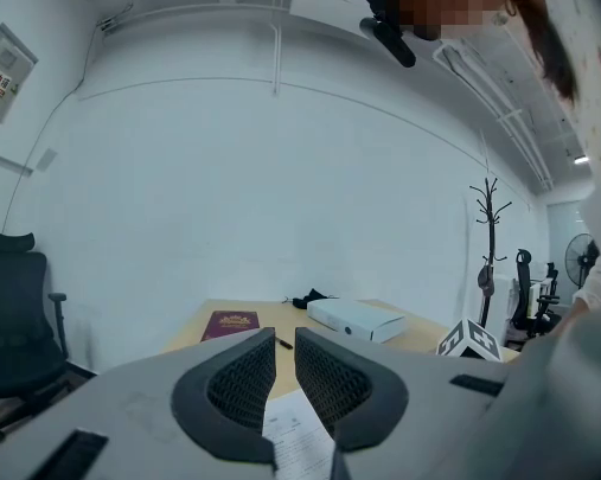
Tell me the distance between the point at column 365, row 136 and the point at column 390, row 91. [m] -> 0.676 m
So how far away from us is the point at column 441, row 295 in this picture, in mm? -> 1264 mm
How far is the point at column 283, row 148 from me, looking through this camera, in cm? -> 93.4 cm
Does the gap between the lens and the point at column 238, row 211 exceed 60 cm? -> yep
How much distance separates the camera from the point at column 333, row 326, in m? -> 0.591 m
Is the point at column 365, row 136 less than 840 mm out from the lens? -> nope
